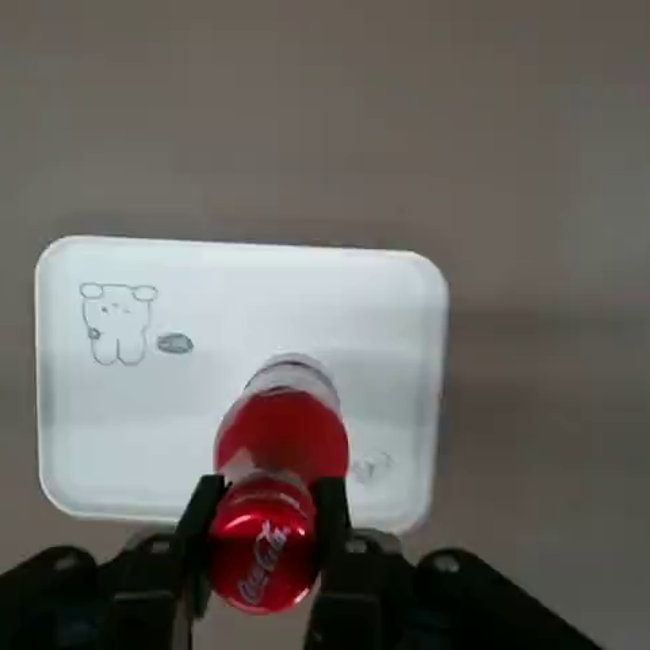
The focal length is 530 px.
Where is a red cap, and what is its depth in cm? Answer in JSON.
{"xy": [262, 534], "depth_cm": 12.2}
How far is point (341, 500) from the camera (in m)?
0.132
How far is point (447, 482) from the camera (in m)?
0.424
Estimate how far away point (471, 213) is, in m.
0.394
